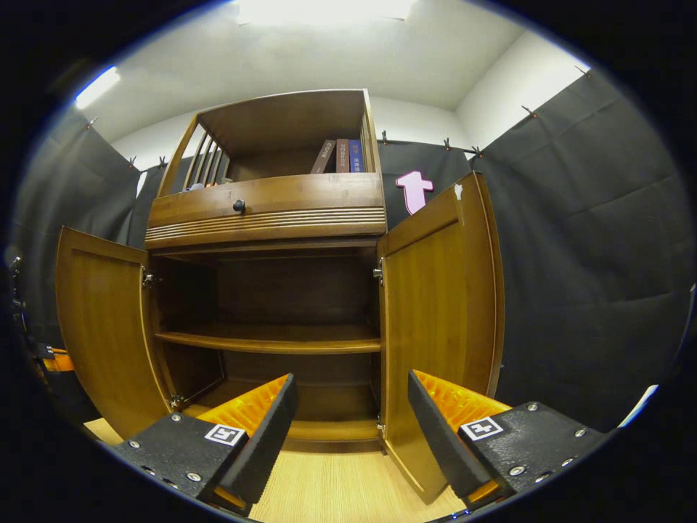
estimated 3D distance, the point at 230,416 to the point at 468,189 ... 24 centimetres
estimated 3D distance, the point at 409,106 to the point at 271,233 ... 275 centimetres
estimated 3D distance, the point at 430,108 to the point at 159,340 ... 326 centimetres
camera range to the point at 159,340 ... 44 centimetres
